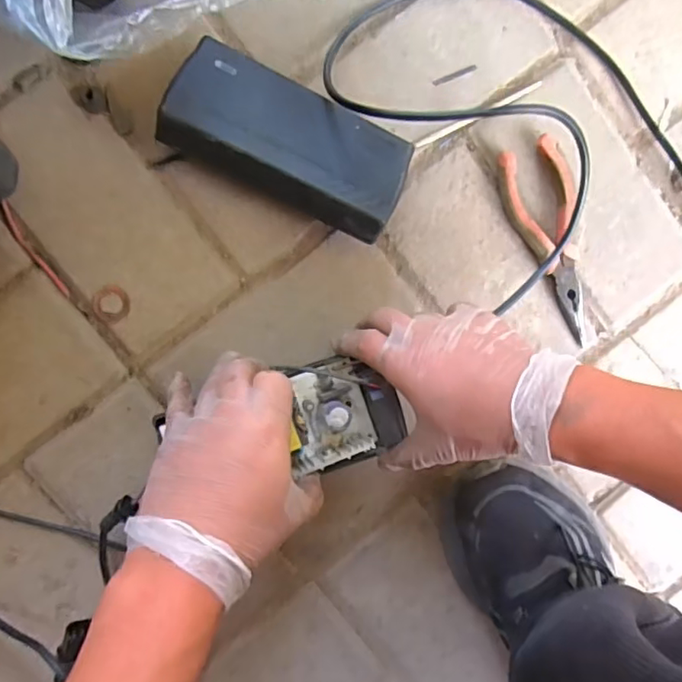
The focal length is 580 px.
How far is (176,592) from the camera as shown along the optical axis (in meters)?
0.271

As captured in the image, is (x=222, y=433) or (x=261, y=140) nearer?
(x=222, y=433)

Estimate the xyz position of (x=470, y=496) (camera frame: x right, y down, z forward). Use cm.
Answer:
(9.3, 11.1, 41.5)

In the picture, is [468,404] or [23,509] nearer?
[468,404]

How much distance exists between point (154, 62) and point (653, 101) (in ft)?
1.232

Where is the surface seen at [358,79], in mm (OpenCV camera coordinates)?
(12, -189, 420)

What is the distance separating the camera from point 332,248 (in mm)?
427

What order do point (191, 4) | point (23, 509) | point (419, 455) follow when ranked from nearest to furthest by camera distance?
1. point (191, 4)
2. point (419, 455)
3. point (23, 509)

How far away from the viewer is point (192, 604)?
27.0 cm

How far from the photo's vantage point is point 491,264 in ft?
1.451

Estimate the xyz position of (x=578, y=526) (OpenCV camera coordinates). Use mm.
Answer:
(170, 133, 415)

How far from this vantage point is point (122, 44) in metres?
0.276

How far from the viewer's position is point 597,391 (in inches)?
12.05

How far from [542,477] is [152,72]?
1.334 feet

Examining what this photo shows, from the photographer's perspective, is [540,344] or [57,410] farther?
[540,344]

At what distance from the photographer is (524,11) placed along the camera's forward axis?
0.427 meters

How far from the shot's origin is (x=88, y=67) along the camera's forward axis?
403 mm

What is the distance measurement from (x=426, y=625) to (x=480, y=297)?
25.6cm

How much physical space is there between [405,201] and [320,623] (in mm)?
325

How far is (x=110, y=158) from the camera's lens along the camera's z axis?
40.7 cm

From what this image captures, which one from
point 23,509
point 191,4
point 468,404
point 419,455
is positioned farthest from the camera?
point 23,509

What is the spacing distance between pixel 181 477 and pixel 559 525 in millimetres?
267

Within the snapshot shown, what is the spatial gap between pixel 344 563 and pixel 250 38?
0.393 m
